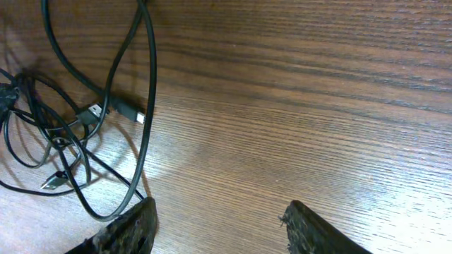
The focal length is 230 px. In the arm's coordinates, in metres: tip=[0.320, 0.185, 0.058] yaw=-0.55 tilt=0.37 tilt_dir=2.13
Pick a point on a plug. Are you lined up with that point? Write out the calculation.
Plug: pixel (131, 111)
Where the gripper would land: (256, 153)
Gap right in the picture ≈ -0.097 m
Gap up in the picture ≈ 0.023 m
Picture right, in the arm's axes = (cos(yaw), sin(yaw)) = (cos(-0.55), sin(-0.55)) = (0.853, -0.523)
Picture up, in the arm's axes = (-sin(yaw), cos(yaw)) = (0.523, 0.853)
Move = gap right × picture right + gap up × picture up = -0.097 × (0.853, -0.523) + 0.023 × (0.523, 0.853) = (-0.071, 0.070) m
New position = tip + move = (0.320, 0.185) + (-0.071, 0.070) = (0.249, 0.255) m
Distance to move = √((-0.071)² + 0.070²) = 0.100 m
Lined up (within 0.02 m)? 0.100 ≥ 0.02, so no
